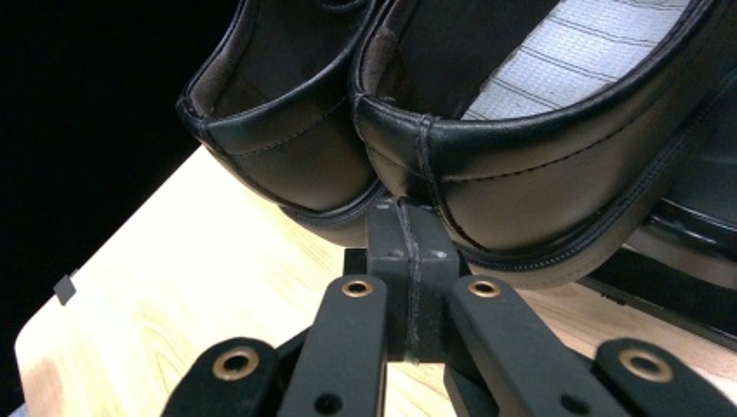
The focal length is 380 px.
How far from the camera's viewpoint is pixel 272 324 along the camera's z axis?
11.99 inches

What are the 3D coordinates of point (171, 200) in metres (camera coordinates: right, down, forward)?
(-0.241, -0.011, 0.464)

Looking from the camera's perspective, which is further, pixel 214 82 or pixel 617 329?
pixel 617 329

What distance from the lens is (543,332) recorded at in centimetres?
6.1

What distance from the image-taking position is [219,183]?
443mm

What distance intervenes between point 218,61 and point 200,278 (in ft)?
0.85

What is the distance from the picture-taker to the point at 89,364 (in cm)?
36.3

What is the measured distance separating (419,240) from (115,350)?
1.287ft

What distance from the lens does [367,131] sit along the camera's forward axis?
102 millimetres

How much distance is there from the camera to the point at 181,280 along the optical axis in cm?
37.6

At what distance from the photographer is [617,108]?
0.238 feet

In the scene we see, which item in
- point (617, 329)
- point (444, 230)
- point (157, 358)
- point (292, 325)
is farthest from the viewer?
point (157, 358)

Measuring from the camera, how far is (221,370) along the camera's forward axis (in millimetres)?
56

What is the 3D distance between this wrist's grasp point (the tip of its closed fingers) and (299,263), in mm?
229

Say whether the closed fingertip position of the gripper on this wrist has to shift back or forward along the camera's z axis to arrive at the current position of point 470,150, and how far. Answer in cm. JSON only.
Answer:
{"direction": "back", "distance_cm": 3.1}

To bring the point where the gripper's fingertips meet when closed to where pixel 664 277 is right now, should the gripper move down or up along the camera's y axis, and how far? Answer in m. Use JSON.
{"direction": "down", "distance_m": 0.029}

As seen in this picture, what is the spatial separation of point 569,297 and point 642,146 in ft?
0.48

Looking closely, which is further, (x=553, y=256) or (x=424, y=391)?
(x=424, y=391)

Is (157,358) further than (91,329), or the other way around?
(91,329)

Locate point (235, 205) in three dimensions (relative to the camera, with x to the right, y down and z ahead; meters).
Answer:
(-0.142, -0.004, 0.407)

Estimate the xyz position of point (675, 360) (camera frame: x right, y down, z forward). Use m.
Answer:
(0.046, 0.022, 0.056)

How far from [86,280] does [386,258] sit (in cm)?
49.9

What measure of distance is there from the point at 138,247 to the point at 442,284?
1.493 feet

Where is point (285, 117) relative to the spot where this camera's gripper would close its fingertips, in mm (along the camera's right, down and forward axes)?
(-38, -41, 22)

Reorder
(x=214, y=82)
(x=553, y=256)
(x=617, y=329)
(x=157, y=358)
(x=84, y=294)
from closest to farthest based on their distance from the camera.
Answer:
(x=553, y=256), (x=214, y=82), (x=617, y=329), (x=157, y=358), (x=84, y=294)

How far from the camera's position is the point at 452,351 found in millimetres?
78

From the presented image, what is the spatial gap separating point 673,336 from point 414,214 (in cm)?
19.0
